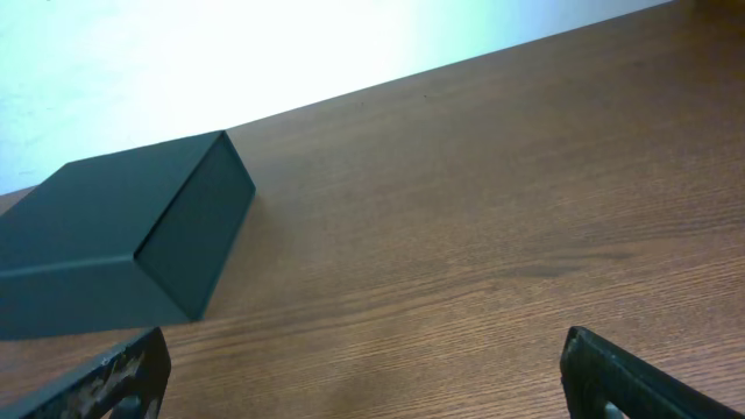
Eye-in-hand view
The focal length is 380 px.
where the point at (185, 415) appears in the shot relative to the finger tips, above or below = below
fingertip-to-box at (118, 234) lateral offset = left 8 in
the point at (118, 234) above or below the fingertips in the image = above
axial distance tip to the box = 7 in
